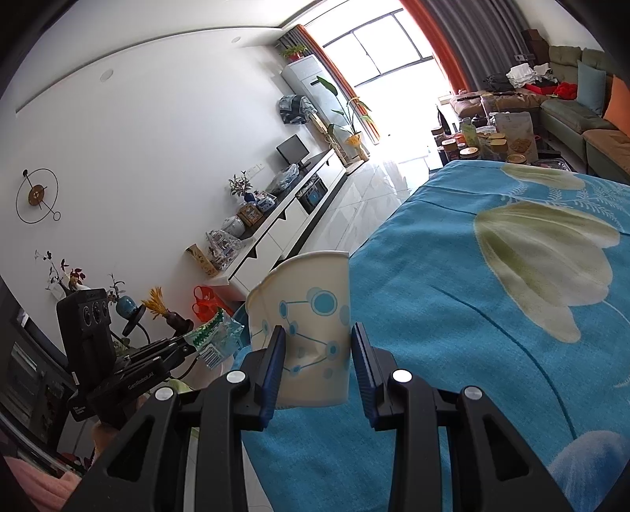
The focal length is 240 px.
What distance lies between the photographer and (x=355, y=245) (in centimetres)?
163.9

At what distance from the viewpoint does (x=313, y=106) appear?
254.8cm

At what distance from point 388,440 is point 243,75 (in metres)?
3.231

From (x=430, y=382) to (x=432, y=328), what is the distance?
0.138 ft

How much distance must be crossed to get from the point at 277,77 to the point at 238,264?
8.866 feet

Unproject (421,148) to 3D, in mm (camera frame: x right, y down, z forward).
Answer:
(1174, -1417, 2303)

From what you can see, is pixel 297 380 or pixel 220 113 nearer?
pixel 297 380

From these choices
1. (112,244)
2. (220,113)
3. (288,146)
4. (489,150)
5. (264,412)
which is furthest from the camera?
(288,146)

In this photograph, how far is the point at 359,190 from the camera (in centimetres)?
229.1

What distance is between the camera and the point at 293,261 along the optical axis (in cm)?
12.2

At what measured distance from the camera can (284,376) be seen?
106 millimetres

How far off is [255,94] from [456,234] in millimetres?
2953

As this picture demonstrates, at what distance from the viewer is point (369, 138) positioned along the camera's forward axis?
3009 mm

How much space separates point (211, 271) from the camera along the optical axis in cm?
164.1

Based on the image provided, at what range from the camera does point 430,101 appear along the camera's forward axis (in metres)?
2.720

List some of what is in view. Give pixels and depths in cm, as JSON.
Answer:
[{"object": "cup", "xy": [305, 327], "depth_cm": 10.9}, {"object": "white TV cabinet", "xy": [284, 236], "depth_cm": 189.7}]

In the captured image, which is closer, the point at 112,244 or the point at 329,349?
the point at 329,349

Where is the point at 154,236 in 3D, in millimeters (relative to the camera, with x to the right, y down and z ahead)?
(-1164, -264, 1438)
